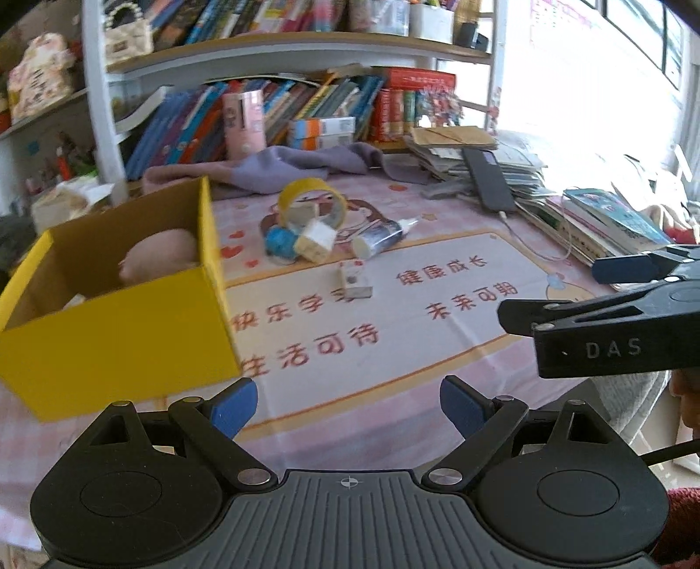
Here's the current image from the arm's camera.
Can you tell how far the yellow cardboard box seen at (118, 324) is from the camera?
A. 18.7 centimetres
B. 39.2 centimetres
A
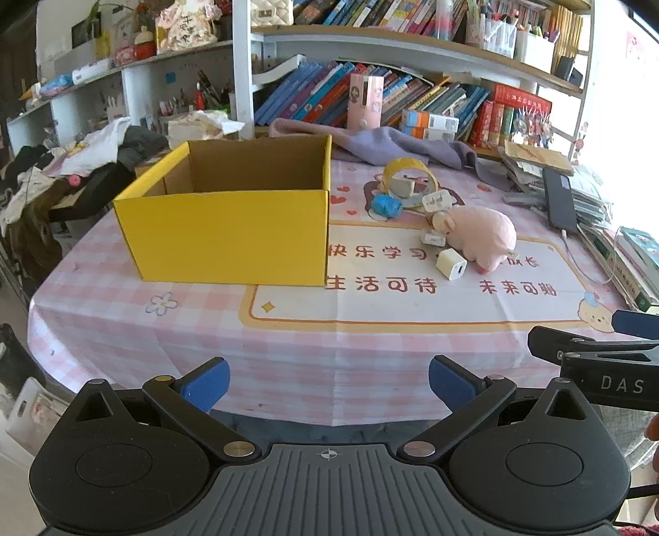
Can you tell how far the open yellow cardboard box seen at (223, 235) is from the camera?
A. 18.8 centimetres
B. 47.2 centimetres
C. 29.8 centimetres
C
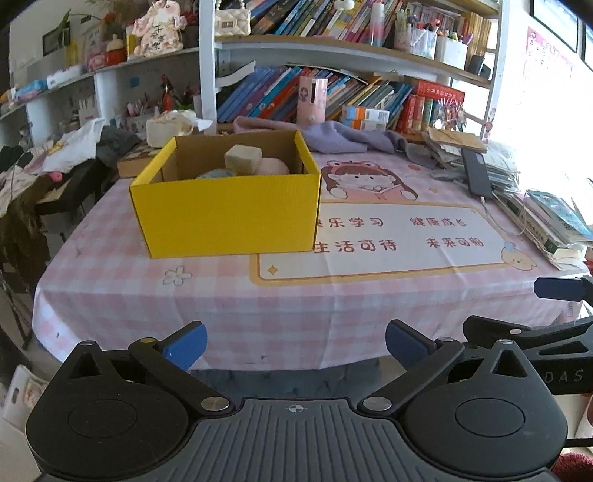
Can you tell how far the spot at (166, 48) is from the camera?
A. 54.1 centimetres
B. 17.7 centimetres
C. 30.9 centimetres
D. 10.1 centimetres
A
